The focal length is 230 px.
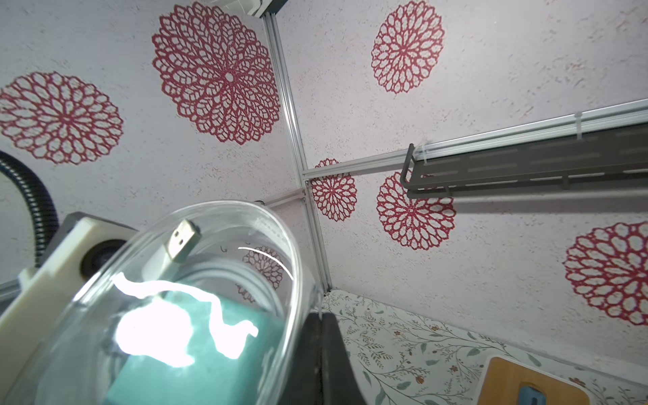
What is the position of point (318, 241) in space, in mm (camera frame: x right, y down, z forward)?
(-10, 157, 885)

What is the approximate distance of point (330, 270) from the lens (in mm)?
894

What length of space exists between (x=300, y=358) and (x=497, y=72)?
0.555m

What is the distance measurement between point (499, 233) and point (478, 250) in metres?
0.060

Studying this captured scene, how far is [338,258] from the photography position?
2.790 feet

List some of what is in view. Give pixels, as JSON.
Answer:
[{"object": "coiled white cable", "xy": [246, 280]}]

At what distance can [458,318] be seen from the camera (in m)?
0.586

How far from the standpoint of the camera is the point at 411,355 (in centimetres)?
51.6

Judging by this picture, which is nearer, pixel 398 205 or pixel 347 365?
pixel 347 365

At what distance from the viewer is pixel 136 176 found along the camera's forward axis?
1.728 feet

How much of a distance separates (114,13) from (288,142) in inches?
20.24

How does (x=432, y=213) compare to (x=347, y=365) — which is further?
(x=432, y=213)

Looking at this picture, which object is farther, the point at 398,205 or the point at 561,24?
the point at 398,205

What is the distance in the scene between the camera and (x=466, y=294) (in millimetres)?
563

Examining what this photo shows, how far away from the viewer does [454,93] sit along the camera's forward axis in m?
0.477

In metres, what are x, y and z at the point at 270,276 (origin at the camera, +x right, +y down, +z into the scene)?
(-0.023, 0.033, 0.103)

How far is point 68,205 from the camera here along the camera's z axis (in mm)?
451

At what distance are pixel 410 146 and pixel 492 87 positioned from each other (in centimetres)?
17.4
